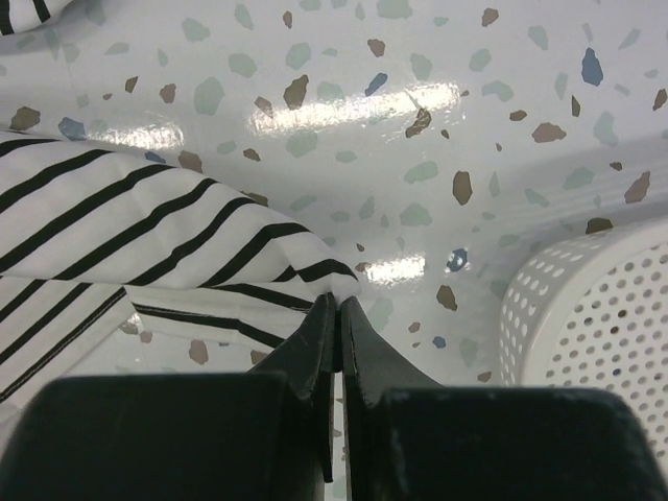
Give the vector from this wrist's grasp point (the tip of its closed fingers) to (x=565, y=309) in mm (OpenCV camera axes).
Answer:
(99, 5, 29)

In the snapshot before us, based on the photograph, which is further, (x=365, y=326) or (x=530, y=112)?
(x=530, y=112)

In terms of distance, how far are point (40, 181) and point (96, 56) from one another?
0.075 meters

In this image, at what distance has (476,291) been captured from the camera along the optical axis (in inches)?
10.55

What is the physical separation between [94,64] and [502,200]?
0.250 m

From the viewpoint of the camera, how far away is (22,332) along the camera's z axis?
9.96 inches

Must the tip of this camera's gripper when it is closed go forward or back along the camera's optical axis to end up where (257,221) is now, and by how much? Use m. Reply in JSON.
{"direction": "forward", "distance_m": 0.067}

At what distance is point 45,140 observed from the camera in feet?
0.741

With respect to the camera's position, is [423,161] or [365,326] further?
[423,161]

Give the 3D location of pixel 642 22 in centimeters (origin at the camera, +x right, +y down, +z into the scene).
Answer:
(17.7, -13.8, 23.9)

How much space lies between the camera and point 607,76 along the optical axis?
24.5 centimetres

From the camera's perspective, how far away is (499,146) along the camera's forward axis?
0.249 meters

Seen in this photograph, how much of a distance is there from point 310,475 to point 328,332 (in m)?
0.045

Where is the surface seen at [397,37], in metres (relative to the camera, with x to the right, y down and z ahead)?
(0.031, -0.125, 0.232)

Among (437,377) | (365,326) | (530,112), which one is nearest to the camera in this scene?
(365,326)

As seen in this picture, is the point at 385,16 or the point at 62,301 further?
the point at 62,301

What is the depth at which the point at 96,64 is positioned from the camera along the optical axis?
22.4 cm

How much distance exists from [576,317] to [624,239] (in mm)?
108

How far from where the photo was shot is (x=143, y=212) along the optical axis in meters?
0.222

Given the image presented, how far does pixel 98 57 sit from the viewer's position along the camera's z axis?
0.224 m

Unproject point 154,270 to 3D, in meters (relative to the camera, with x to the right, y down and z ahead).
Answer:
(-0.104, 0.008, 0.226)

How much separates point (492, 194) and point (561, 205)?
0.046m

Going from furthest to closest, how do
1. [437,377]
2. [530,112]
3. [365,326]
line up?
[437,377], [530,112], [365,326]

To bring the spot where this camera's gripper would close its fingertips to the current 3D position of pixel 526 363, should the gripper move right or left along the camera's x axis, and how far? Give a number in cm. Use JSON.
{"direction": "right", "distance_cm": 8.4}

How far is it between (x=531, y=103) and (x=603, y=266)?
119mm

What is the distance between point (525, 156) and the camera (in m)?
0.251

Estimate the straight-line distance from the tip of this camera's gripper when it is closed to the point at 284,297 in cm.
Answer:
9.8
